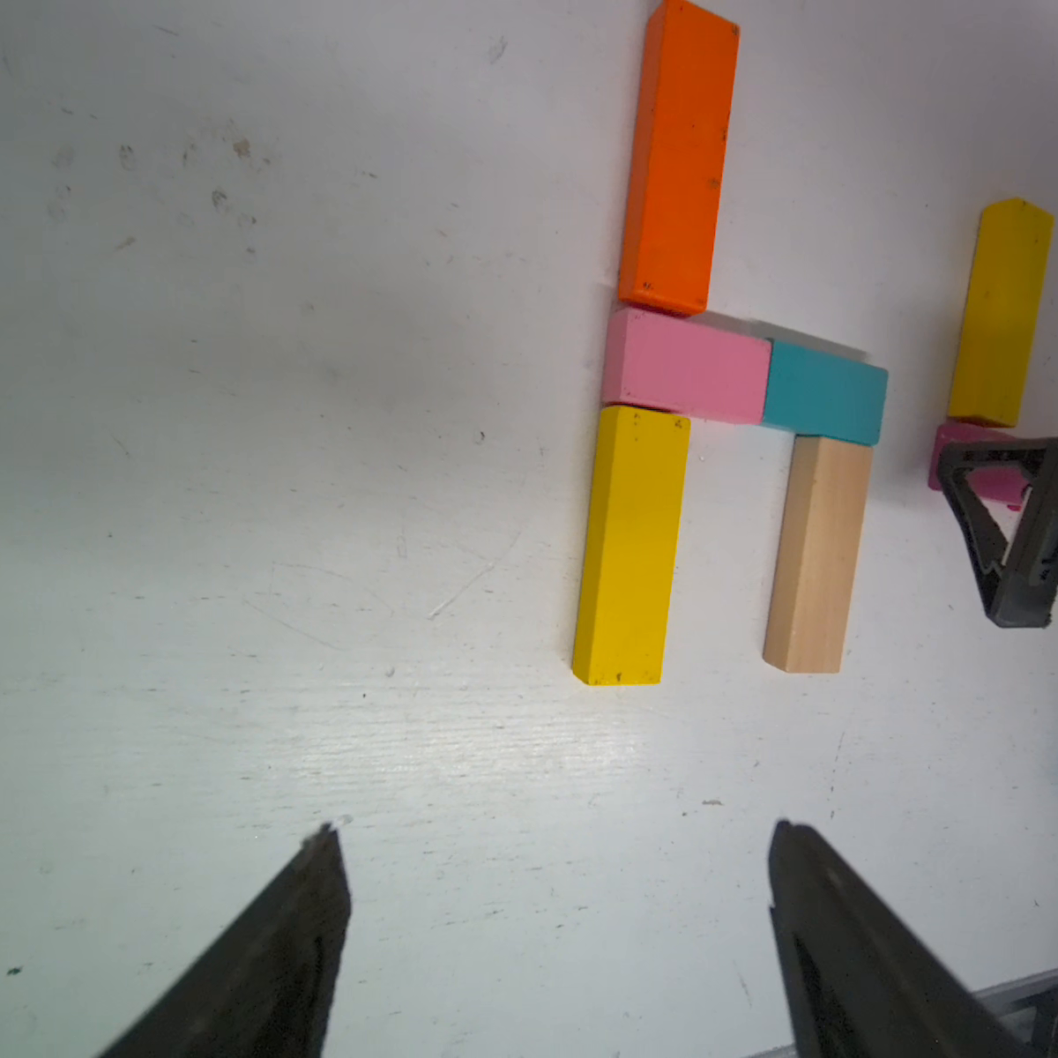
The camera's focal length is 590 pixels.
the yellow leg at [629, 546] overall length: 9 cm
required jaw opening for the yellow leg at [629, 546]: 3 cm
